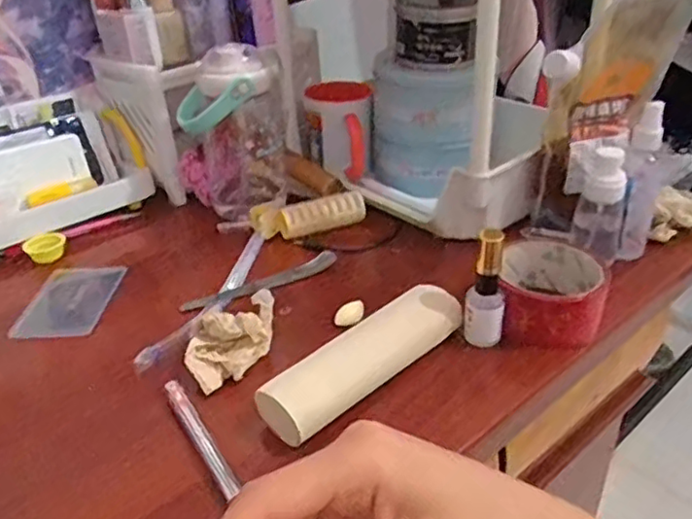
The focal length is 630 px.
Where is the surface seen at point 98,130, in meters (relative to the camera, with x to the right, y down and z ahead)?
(-0.289, -0.151, 0.734)

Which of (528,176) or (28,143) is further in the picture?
(28,143)

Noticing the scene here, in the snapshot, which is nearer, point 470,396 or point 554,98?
point 470,396

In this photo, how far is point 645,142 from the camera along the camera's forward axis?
1.731ft

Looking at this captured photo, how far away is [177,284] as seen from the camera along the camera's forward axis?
0.775 meters

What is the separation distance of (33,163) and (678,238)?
2.139 feet

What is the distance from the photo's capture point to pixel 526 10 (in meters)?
0.696

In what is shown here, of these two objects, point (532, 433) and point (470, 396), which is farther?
point (532, 433)

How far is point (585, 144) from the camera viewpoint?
1.874ft

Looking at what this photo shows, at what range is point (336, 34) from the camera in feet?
3.409

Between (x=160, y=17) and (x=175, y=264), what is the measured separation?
288 millimetres

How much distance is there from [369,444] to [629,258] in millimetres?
447

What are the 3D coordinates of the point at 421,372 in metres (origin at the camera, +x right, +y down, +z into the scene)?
(0.058, 0.087, 0.486)

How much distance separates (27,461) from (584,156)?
705 mm

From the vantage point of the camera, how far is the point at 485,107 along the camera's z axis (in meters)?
0.522

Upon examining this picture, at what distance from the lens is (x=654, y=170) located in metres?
0.544

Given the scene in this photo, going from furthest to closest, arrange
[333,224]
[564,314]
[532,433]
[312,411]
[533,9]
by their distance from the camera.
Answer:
[533,9]
[333,224]
[532,433]
[564,314]
[312,411]

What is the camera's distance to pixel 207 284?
77.8 centimetres

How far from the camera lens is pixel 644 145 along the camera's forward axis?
529 mm

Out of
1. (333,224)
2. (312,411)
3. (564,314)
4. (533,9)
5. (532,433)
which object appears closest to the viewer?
(312,411)

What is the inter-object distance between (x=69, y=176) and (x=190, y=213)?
0.134 metres

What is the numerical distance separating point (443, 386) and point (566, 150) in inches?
9.59

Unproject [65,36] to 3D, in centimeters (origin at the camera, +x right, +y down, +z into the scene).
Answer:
(-31.6, -25.1, 70.6)
